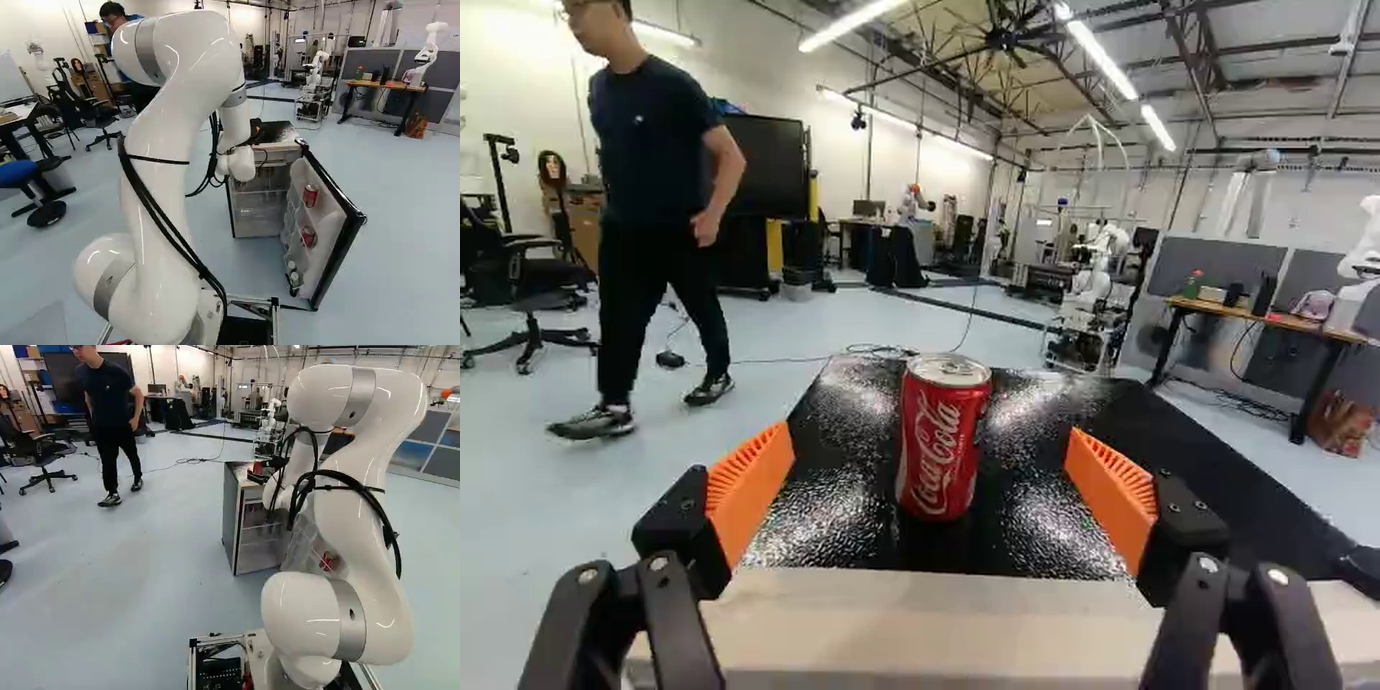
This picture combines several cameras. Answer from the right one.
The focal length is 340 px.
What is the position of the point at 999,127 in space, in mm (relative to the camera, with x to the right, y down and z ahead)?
(1504, -5245, 7716)

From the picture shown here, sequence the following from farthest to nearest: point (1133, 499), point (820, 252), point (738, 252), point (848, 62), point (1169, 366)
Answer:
point (848, 62)
point (820, 252)
point (738, 252)
point (1169, 366)
point (1133, 499)

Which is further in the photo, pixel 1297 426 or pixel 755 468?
pixel 1297 426

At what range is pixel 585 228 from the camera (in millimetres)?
3989

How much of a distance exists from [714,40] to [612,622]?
702.3 cm

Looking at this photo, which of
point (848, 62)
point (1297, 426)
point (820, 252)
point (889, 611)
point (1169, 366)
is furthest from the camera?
point (848, 62)

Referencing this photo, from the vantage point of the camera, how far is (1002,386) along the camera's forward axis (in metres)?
0.474

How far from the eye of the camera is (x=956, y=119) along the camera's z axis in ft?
24.580

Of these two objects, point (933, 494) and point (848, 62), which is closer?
point (933, 494)

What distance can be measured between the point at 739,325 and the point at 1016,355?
253.9 centimetres

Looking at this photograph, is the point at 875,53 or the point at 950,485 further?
the point at 875,53

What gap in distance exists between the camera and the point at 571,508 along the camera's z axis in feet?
3.594

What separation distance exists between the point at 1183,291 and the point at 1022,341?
1447mm

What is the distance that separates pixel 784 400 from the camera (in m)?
1.934

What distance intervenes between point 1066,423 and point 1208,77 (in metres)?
8.551

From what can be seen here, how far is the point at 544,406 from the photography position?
162.3cm

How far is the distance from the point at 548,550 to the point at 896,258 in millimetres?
5200

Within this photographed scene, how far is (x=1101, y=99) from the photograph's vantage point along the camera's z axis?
22.037 ft

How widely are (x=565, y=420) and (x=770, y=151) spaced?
2.844 m

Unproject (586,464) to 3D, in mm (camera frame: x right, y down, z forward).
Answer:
(-1321, 397, 1290)

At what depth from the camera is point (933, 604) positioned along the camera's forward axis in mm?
198

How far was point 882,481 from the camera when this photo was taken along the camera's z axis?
294 millimetres

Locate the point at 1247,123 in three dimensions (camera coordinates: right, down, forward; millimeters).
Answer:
(5974, -4513, 6323)
